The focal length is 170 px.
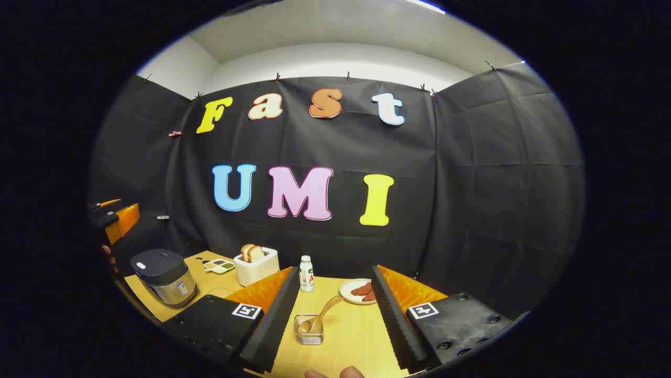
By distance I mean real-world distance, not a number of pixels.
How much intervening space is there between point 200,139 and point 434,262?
182.3 cm

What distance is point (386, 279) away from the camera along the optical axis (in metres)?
0.113

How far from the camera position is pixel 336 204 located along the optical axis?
0.896m

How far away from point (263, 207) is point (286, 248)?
0.964 ft

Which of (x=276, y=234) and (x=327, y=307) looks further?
(x=276, y=234)

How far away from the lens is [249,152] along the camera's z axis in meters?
0.899

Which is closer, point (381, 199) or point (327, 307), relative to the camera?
point (327, 307)

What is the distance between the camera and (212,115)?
2.885ft

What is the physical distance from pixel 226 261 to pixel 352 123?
1181mm

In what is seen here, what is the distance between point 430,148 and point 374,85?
0.647 metres

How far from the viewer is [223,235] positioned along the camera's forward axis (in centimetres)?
85.4

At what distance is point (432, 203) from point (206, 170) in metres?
1.467

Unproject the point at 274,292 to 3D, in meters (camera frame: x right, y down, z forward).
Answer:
(-0.045, 0.081, 0.096)

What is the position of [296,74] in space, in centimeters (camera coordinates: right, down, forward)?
(-31.3, -106.2, 97.3)

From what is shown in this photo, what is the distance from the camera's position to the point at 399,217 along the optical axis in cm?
89.6

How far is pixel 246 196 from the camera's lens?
87.8 centimetres

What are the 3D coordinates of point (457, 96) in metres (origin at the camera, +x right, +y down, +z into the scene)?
(0.813, -0.740, 0.705)

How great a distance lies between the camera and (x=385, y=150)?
0.918m

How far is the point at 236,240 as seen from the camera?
86.3cm

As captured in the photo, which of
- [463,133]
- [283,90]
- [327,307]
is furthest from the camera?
[283,90]

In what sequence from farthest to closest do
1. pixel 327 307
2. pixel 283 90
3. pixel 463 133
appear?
pixel 283 90
pixel 463 133
pixel 327 307

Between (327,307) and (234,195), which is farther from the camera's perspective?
(234,195)

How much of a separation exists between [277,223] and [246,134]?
26.35 inches
